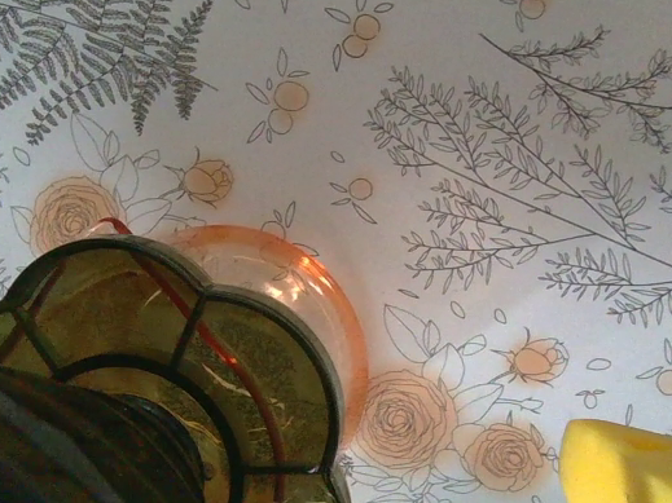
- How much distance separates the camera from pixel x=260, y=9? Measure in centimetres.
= 18.7
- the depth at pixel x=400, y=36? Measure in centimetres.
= 18.3
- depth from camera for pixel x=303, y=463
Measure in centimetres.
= 10.5
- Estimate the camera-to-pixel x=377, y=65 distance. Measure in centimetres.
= 18.4
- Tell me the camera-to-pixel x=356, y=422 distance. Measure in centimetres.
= 19.3
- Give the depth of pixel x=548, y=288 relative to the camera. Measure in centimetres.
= 18.3
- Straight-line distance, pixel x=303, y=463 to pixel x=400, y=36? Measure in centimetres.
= 14.8
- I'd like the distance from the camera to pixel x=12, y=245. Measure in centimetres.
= 20.4
